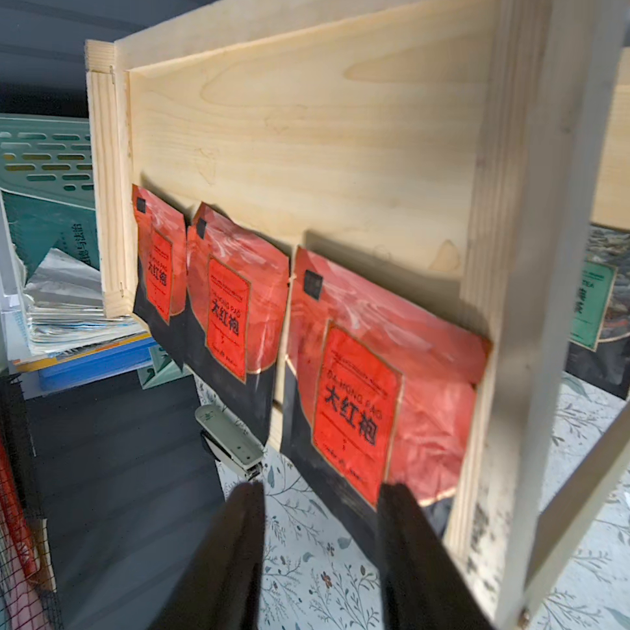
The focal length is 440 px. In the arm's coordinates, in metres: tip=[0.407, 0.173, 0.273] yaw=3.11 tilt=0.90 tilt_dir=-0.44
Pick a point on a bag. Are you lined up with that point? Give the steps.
Bag: at (384, 368)
Spot straight below the gripper: (432, 440)
Offset right in the image ≈ -0.020 m
Offset up in the image ≈ 0.013 m
Image right, in the arm's axes = (cos(yaw), sin(yaw)) = (cos(3.11), sin(3.11)) = (-1.000, 0.032)
Image up, in the arm's axes = (-sin(yaw), cos(yaw)) = (-0.032, -1.000)
Move = offset right × image right + offset up × image up = -0.020 × (-1.000, 0.032) + 0.013 × (-0.032, -1.000) = (0.020, -0.014) m
Target = tip + move = (0.407, 0.173) + (0.020, -0.014) = (0.427, 0.159) m
Length of the move = √(0.020² + (-0.014)²) = 0.024 m
Lined up (within 0.02 m)? 0.024 ≥ 0.02, so no
